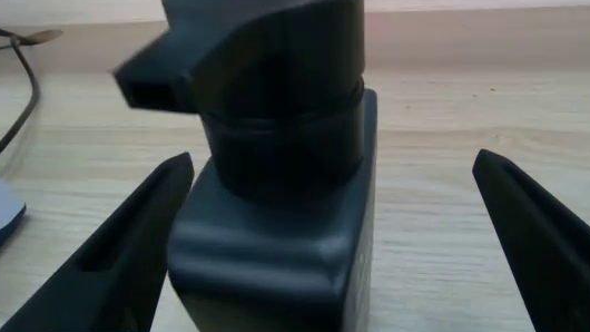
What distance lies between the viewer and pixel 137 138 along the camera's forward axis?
26.6 cm

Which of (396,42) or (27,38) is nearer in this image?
(396,42)

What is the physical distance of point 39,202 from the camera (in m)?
0.230

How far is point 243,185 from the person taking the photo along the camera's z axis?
0.225ft

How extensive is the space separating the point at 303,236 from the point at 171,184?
5.7 centimetres

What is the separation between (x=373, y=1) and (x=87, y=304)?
1.237 feet

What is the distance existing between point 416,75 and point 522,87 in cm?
7.4

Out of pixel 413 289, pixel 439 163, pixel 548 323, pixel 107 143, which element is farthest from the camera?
pixel 107 143

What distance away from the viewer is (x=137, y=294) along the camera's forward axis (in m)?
0.082

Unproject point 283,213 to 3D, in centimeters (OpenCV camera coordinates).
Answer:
(-0.2, 0.9, 6.8)

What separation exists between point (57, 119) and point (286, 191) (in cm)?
30.2

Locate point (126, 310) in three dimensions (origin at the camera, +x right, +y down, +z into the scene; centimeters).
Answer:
(-3.5, 3.0, 7.6)

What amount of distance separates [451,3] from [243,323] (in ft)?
1.240

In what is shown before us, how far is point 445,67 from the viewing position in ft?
0.922

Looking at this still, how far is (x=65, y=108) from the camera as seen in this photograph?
31.1cm

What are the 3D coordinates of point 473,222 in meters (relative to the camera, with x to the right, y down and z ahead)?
(0.089, 0.028, 0.177)

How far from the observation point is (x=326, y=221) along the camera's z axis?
6.5 centimetres

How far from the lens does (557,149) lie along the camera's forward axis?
0.676 ft

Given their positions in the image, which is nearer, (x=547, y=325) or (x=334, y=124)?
(x=334, y=124)

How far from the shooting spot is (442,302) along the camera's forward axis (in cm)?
15.0

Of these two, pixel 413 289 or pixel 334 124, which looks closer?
pixel 334 124

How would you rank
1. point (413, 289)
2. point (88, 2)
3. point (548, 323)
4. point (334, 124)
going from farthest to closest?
point (88, 2), point (413, 289), point (548, 323), point (334, 124)

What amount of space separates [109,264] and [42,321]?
1.7cm
